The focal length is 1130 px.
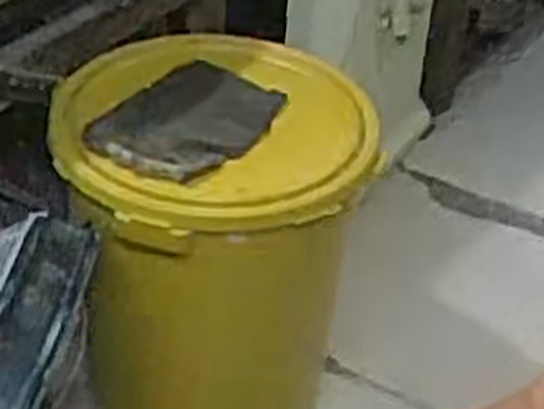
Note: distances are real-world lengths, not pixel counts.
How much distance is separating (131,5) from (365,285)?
0.635 meters

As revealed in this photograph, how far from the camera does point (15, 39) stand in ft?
5.255

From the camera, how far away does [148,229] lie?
53.24 inches

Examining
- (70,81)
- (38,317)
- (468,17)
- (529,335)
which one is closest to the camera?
(38,317)

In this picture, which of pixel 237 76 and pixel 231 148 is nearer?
pixel 231 148

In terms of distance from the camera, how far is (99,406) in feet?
5.386

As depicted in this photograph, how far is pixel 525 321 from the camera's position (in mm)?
2083

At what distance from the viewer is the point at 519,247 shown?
2208mm

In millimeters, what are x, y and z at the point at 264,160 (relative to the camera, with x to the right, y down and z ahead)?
(-10, -56, 1430)

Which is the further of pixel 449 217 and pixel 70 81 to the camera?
pixel 449 217

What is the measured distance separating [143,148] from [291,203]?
0.207 m

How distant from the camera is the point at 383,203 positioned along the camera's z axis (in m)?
2.124

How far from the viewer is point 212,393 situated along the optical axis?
5.622 feet

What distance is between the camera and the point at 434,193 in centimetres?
224.2

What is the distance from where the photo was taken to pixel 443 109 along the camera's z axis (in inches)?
94.44

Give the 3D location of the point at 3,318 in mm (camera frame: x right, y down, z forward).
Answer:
(-272, 116, 1140)

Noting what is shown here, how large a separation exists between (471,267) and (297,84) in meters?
0.740

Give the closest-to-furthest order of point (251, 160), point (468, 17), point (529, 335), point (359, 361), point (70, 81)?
point (251, 160) < point (70, 81) < point (359, 361) < point (529, 335) < point (468, 17)

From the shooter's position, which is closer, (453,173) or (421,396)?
(421,396)

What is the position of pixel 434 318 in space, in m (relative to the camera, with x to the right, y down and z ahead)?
(0.287, 0.201, 2.006)

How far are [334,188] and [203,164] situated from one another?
0.552 ft

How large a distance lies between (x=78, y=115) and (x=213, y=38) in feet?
0.769

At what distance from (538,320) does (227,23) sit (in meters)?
0.796
